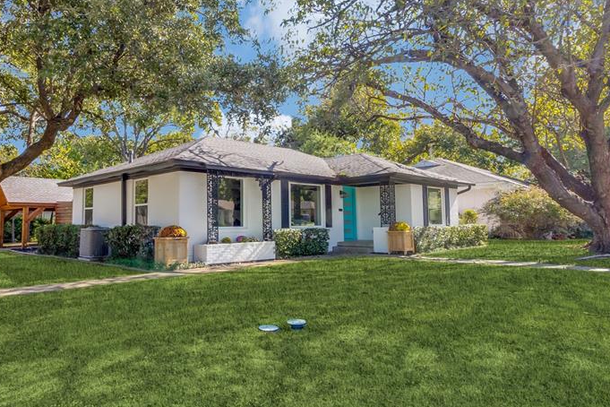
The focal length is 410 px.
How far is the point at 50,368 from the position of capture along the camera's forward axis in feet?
11.5

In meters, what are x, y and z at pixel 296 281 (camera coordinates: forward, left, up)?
(8.17, 0.21, -1.56)

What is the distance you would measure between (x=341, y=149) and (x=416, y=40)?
19.0 meters

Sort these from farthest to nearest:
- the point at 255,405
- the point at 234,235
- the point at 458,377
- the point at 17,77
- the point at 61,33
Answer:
the point at 234,235 → the point at 17,77 → the point at 61,33 → the point at 458,377 → the point at 255,405

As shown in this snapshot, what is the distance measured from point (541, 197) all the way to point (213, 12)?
51.7ft

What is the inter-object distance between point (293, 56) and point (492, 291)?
613 centimetres

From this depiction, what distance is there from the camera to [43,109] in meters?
8.10

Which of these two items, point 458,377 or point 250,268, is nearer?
point 458,377

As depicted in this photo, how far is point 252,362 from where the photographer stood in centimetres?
384

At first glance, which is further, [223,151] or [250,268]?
[223,151]

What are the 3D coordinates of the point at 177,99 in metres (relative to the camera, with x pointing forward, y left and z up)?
(7.56, 2.48, 2.00)

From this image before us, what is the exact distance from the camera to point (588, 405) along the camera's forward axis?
3.26 m

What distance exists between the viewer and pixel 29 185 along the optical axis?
19.4 metres

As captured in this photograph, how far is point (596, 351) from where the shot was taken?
14.6 ft

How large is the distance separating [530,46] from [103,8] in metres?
7.67

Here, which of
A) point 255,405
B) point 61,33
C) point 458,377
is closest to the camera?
point 255,405

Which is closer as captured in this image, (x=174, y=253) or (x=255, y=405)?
(x=255, y=405)

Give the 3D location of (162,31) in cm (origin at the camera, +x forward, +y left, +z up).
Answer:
(715, 264, 315)

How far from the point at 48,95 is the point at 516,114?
10435 millimetres

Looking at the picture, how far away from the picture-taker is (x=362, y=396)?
323cm

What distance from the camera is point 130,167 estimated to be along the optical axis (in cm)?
1259

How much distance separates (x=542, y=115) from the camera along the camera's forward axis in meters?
12.5

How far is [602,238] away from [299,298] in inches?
367
